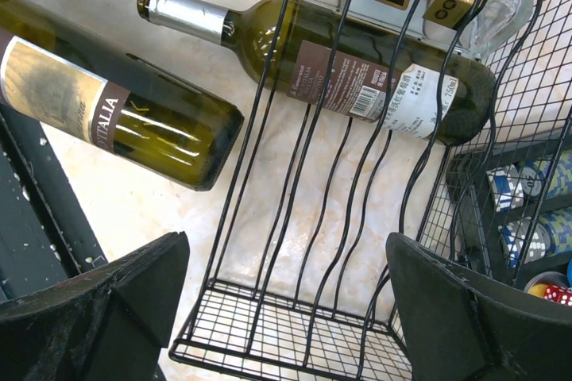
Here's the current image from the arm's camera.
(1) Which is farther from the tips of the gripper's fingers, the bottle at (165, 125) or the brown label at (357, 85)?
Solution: brown label
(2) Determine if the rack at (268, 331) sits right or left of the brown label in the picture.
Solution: left
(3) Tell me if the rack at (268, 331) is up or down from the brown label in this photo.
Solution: down
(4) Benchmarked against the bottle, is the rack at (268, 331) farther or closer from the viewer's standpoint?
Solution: farther
